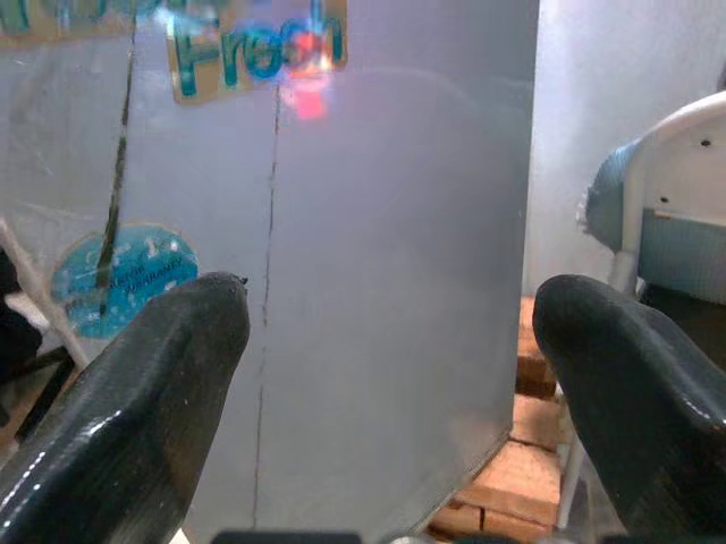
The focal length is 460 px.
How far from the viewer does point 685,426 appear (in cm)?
6.1

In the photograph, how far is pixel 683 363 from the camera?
0.219 feet

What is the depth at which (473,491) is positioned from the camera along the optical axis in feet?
2.357

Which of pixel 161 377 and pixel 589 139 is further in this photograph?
pixel 589 139

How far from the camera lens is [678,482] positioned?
64 mm

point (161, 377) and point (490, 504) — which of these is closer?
point (161, 377)

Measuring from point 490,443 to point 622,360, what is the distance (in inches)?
27.54

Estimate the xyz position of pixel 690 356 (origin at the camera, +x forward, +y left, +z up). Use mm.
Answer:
(68, -49, -12)

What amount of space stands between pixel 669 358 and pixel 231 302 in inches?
3.07

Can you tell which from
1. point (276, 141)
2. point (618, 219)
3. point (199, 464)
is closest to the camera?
point (199, 464)

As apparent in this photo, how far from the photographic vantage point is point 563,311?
0.089m

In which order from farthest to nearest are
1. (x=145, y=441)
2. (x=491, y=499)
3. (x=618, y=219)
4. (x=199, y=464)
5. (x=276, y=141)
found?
(x=491, y=499) > (x=618, y=219) > (x=276, y=141) > (x=199, y=464) > (x=145, y=441)

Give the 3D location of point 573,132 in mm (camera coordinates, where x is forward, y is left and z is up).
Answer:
(844, -384, 263)

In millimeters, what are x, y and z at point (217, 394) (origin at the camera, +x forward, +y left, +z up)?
(88, 28, -23)

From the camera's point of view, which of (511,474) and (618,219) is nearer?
(618,219)

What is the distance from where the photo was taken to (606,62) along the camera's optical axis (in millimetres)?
788

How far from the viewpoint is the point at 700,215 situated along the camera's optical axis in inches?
18.97

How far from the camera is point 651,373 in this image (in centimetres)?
6.9

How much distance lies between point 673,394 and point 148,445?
7.2 centimetres

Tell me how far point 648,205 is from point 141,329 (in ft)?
1.863

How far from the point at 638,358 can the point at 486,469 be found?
73.0 centimetres

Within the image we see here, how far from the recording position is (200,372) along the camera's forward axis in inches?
2.96
